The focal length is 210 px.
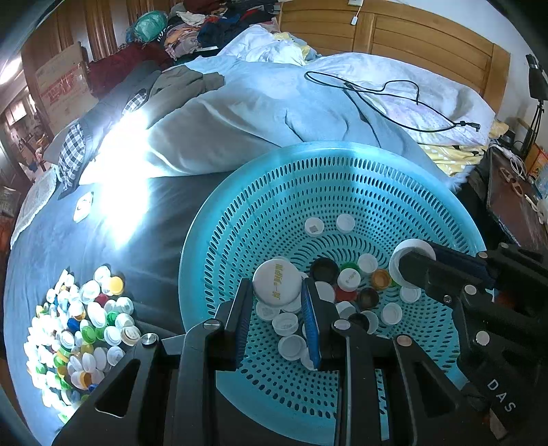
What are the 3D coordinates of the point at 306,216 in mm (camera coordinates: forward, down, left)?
(338, -26, -52)

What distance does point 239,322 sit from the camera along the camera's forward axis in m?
0.08

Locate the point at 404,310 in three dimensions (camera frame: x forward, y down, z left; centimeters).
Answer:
(24.0, 11.0, -18.2)

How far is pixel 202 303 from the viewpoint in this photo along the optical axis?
6.84 inches

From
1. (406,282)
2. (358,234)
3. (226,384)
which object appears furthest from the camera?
(358,234)

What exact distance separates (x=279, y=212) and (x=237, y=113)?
279mm

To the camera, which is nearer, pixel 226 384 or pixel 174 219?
pixel 226 384

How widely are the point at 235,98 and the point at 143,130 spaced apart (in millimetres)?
315

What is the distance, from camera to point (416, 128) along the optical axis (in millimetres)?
369

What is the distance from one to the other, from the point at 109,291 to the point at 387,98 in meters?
0.75

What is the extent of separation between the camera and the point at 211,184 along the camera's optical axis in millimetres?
422

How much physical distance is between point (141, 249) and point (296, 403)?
13.41 inches

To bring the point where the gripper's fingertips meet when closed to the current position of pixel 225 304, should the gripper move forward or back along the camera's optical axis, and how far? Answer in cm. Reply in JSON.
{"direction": "back", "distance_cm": 3.3}

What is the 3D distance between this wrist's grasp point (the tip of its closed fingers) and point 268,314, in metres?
0.13

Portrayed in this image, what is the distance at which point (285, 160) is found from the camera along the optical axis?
27.7 cm

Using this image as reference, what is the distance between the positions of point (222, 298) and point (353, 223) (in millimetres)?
227

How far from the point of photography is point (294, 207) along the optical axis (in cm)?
32.5

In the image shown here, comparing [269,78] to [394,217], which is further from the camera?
[269,78]

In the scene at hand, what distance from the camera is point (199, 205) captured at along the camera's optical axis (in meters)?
0.39

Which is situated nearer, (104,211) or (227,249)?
(227,249)

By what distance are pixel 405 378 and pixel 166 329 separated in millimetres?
284

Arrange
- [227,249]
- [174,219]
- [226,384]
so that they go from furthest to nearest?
[174,219] → [227,249] → [226,384]

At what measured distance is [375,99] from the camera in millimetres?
413

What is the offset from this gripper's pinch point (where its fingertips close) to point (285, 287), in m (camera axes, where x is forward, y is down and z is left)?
(-0.011, -0.003, -0.006)

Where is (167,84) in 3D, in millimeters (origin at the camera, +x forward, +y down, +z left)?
(569, -556, 403)

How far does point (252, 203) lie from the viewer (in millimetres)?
274

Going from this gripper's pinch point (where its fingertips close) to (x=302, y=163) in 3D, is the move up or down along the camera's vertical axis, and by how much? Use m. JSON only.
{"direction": "up", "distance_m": 0.134}
